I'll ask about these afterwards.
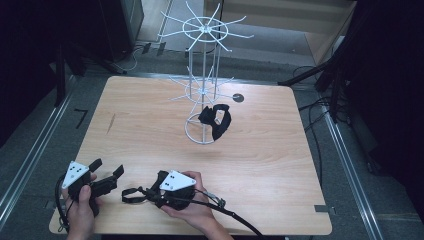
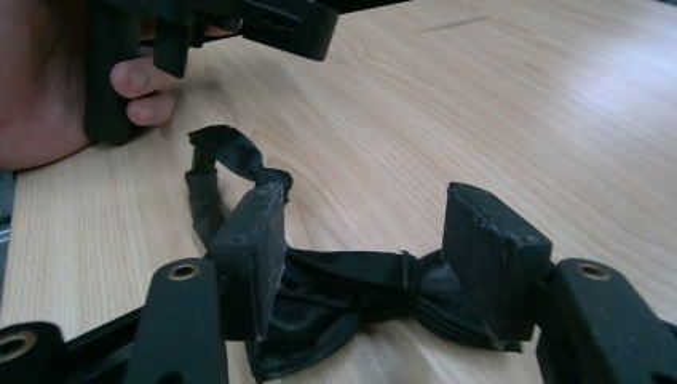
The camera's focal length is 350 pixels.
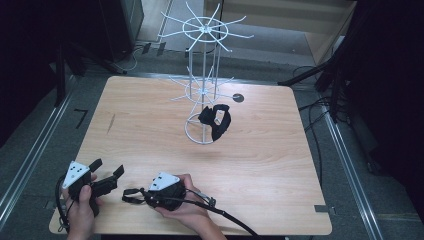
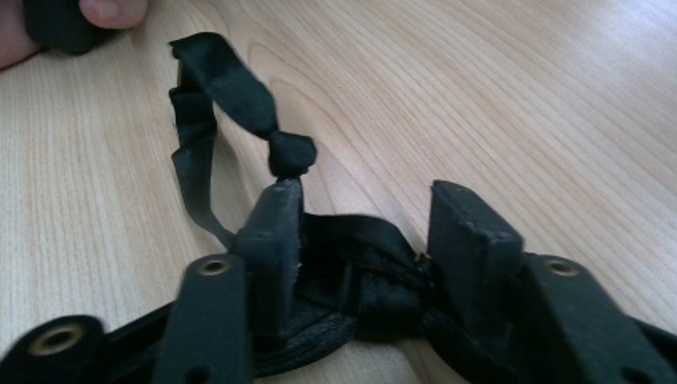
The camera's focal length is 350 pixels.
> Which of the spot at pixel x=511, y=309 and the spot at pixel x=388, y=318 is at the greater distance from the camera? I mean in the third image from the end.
spot at pixel x=388, y=318
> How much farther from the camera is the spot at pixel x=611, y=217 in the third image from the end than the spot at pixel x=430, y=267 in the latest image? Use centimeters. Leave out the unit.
7.9
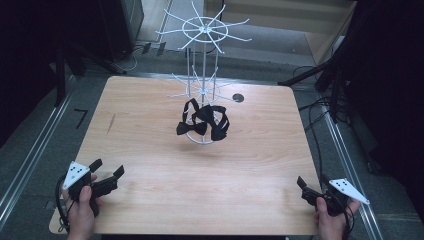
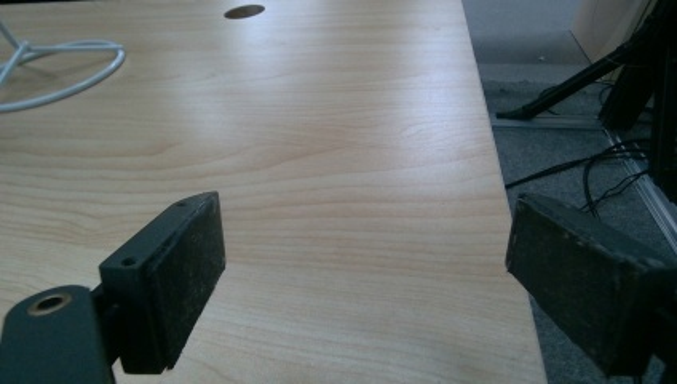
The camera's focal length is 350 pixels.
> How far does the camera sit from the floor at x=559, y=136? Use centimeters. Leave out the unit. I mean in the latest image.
128.9
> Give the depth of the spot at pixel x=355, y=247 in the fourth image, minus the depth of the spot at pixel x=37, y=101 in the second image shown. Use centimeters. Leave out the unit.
-9.1
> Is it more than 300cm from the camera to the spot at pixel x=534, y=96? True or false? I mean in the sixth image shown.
False
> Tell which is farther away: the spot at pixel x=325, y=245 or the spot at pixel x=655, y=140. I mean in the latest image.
spot at pixel x=655, y=140
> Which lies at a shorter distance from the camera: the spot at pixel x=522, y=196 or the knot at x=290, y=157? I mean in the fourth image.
knot at x=290, y=157
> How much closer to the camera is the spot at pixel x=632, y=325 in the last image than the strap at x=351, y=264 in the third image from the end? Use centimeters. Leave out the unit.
2.4
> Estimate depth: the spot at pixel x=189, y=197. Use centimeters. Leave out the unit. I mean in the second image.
17.4
